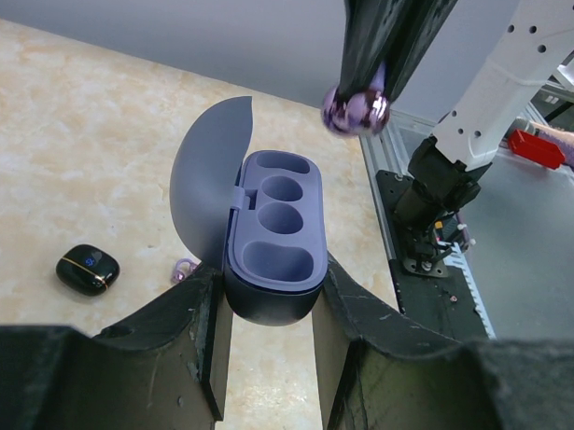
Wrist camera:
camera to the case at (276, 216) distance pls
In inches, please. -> 5
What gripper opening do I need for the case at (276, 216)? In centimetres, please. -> 6
